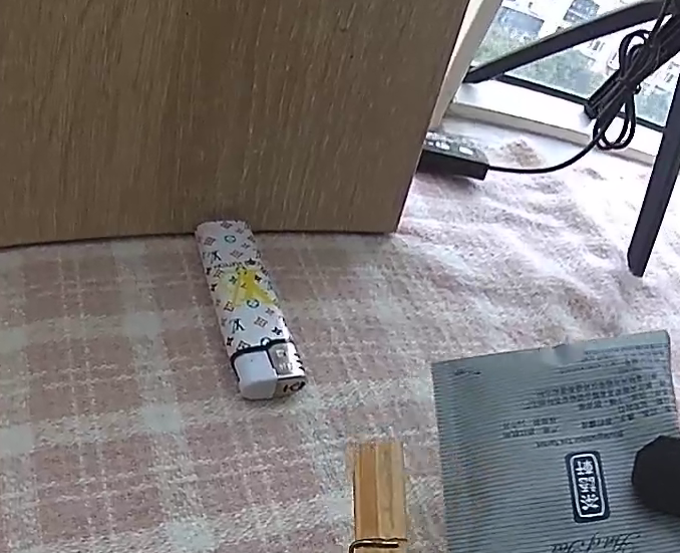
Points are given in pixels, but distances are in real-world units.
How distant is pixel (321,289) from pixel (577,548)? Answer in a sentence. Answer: The actual distance between pixel (577,548) and pixel (321,289) is close to 14.6 cm.
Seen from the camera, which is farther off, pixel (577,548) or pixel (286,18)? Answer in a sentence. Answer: Between pixel (577,548) and pixel (286,18), the more distant from the lens is pixel (286,18).
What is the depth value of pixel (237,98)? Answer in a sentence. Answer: The distance from the camera to pixel (237,98) is 22.3 cm.
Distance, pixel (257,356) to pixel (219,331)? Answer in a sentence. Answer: Pixel (257,356) and pixel (219,331) sit about 2.4 cm from each other.
